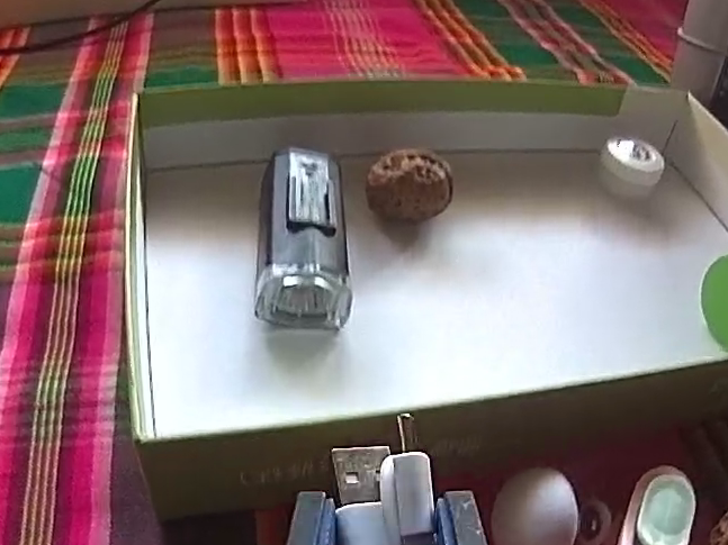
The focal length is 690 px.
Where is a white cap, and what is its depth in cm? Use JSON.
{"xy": [631, 161], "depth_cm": 26.3}
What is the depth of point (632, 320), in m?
0.229
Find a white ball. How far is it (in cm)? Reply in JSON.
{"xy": [536, 515], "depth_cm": 15.0}
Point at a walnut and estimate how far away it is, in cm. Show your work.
Pixel: (409, 183)
Edges: (366, 184), (453, 191)
Size in pixels = sqrt((453 - 366)**2 + (191 - 184)**2) = 87 px
Actual size ~ 3.0 cm
Distance from the camera = focal length * actual size / size in pixels = 690 * 3.0 / 87 = 23.8 cm
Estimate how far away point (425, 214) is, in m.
0.238
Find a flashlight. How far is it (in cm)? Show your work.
Pixel: (302, 236)
Edges: (260, 236), (347, 241)
Size in pixels = sqrt((347 - 260)**2 + (241 - 236)**2) = 87 px
Actual size ~ 2.6 cm
Distance from the camera = focal length * actual size / size in pixels = 690 * 2.6 / 87 = 20.6 cm
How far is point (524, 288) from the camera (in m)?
0.231
